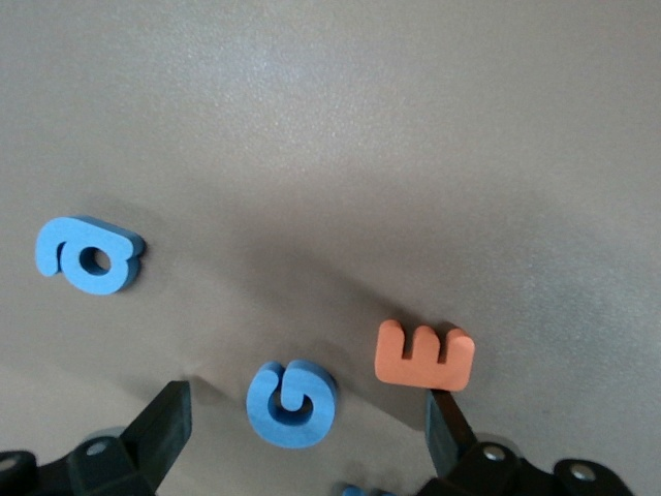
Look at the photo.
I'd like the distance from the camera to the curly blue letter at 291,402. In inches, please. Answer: 5.6in
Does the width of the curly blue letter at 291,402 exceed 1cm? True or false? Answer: true
